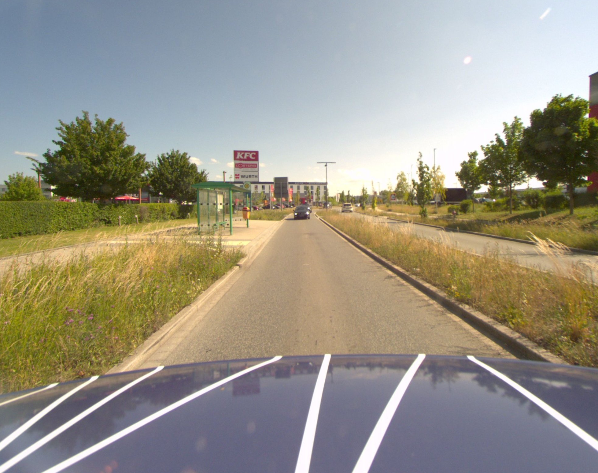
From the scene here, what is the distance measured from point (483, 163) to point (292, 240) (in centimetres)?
1945

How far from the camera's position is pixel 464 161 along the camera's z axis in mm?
26626

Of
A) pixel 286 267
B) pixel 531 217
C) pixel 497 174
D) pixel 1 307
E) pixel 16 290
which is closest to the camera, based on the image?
pixel 1 307

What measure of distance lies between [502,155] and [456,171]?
21.1ft

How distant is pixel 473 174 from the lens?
84.9ft

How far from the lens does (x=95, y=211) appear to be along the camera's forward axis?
1644cm

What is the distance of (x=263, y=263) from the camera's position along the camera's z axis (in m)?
8.85

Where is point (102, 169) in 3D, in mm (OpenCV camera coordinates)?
(-10452, -3701, 16080)

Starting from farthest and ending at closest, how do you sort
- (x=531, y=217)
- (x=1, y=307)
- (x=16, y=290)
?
(x=531, y=217) → (x=16, y=290) → (x=1, y=307)

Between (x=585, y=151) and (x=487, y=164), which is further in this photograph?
(x=487, y=164)

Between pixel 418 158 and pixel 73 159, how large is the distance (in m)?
23.9

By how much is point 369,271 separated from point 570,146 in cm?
1693

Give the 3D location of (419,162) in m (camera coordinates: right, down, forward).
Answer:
(10.69, -6.41, 22.94)

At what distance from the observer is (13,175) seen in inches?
1303

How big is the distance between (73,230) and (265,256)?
11.2 meters

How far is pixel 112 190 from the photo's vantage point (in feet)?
55.9

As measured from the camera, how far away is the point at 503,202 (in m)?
26.2

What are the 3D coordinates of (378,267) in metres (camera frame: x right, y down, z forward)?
(2.22, 0.84, 7.51)

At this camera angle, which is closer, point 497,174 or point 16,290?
point 16,290

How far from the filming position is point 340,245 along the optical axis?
11.7 metres

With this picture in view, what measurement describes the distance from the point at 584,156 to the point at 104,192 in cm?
2937

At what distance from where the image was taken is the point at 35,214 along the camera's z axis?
13043 millimetres

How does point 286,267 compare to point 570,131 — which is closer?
point 286,267
